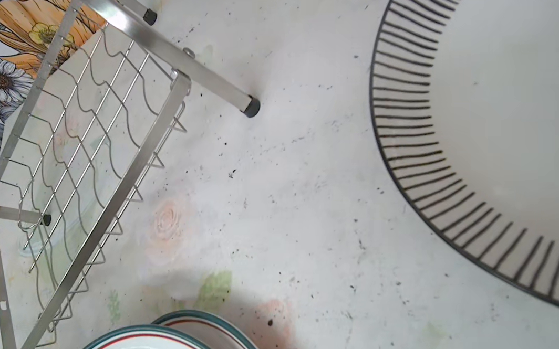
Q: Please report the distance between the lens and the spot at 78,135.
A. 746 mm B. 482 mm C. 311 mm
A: B.
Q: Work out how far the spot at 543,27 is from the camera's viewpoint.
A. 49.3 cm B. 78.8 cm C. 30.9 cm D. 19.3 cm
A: D.
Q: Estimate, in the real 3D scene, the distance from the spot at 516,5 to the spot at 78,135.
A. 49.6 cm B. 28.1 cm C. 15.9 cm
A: A.
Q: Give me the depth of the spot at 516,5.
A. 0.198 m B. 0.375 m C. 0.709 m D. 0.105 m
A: A.
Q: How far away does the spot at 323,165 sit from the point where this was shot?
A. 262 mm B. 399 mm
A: A.
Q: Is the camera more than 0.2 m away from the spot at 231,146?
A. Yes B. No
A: A.
